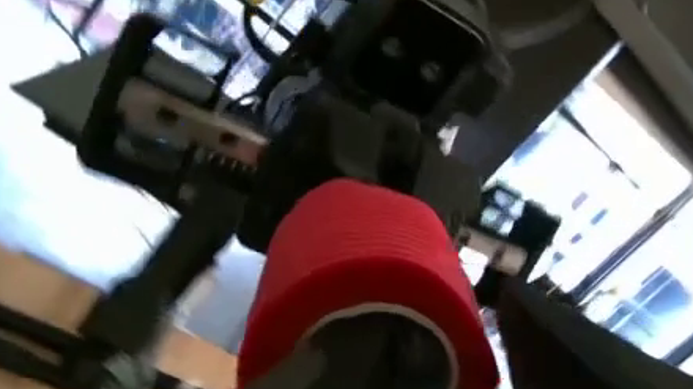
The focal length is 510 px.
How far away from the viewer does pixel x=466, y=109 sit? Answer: about 21.7 cm
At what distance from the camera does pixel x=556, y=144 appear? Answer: about 377.8 cm
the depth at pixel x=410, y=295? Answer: about 9.3 cm
